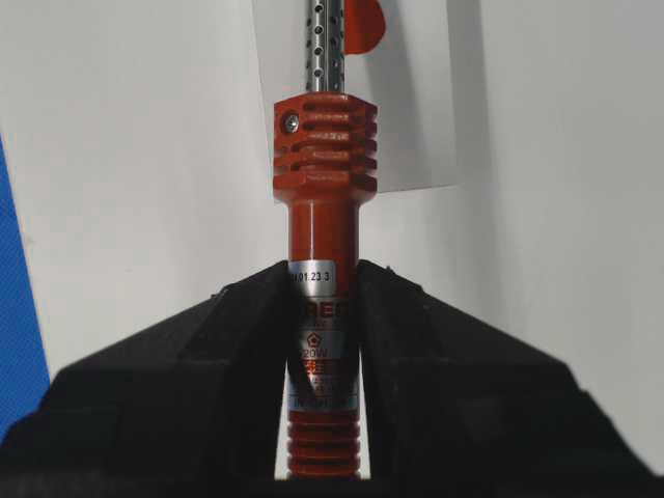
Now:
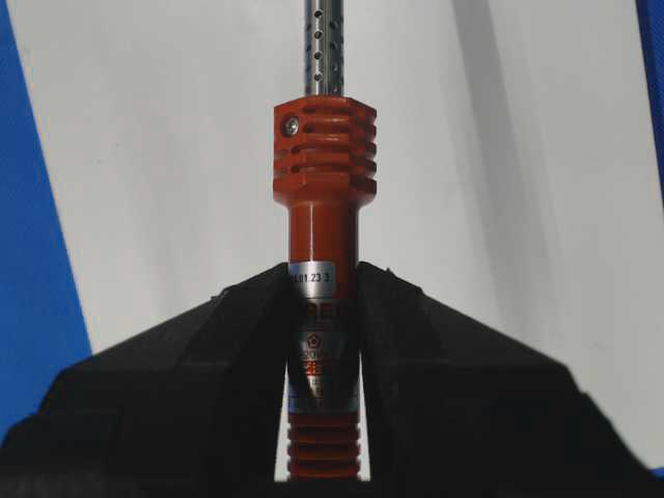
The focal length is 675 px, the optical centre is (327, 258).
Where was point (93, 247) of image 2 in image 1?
hidden
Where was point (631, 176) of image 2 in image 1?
out of view
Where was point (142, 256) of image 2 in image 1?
hidden
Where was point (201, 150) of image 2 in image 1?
hidden
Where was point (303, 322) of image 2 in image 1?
moved
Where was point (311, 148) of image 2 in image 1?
moved
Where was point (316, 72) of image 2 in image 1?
moved
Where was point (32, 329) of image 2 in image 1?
out of view
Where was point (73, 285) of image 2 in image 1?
hidden
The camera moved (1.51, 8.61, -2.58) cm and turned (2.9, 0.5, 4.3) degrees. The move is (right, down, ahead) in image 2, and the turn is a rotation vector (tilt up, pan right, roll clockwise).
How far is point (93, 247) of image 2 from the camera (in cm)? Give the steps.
In image 1: hidden, so can't triangulate
Depth ≈ 26.1 cm
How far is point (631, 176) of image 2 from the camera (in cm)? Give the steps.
In image 1: out of view, so can't triangulate
Depth ≈ 25.9 cm
